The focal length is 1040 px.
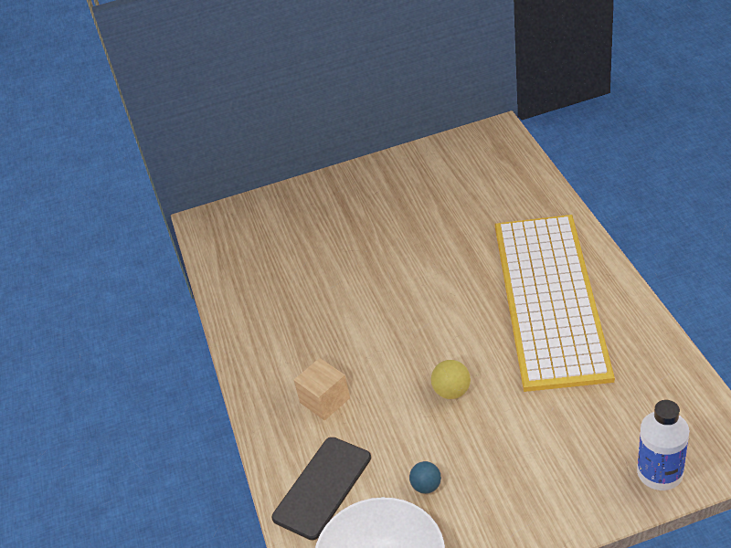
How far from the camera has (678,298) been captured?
8.463 ft

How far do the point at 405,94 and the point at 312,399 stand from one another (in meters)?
0.660

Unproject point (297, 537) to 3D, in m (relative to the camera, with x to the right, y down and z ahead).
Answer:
(-0.090, 0.349, 1.376)

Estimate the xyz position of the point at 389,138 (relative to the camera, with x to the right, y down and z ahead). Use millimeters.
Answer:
(45, -254, 1943)

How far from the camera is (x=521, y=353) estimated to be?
1536 millimetres

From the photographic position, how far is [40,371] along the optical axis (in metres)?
2.687

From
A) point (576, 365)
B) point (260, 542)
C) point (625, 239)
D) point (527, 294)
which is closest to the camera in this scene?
point (576, 365)

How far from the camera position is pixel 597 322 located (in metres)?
1.558

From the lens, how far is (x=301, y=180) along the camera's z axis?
1.922 metres

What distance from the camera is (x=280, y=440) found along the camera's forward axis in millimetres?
1495

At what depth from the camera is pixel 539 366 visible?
1.512 metres

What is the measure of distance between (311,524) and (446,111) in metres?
0.881

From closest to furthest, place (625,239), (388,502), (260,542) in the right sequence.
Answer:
(388,502) < (260,542) < (625,239)

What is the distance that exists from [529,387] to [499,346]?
0.099 m

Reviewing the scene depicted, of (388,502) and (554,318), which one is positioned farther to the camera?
(554,318)

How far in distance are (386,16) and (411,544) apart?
903 millimetres

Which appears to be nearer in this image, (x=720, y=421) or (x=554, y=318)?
(x=720, y=421)

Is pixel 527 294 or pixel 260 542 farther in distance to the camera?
pixel 260 542

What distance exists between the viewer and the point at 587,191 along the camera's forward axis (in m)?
2.911

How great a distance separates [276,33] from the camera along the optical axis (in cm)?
173.0

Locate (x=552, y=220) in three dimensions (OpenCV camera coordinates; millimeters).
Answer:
(311, -89, 1729)

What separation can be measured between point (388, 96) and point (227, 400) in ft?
2.141

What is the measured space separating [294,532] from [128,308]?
1.556 meters
